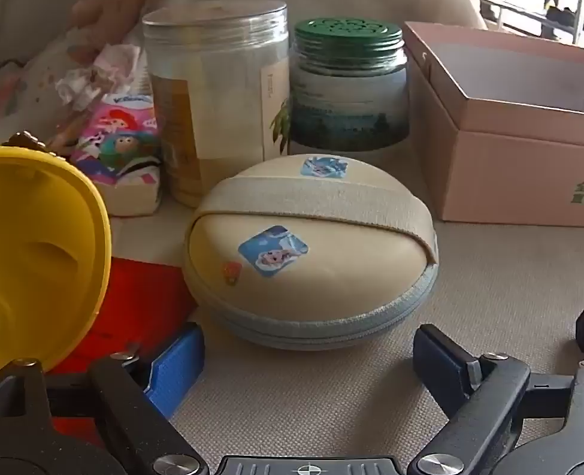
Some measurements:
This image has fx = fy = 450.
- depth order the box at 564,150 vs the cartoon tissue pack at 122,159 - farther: the cartoon tissue pack
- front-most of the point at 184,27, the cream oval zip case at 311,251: the cream oval zip case at 311,251
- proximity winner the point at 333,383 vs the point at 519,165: the point at 333,383
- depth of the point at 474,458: 62 millimetres
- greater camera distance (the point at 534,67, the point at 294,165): the point at 534,67
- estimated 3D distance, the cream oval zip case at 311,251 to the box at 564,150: 144 millimetres
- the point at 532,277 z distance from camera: 189 millimetres
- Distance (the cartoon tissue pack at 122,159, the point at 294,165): 108 millimetres
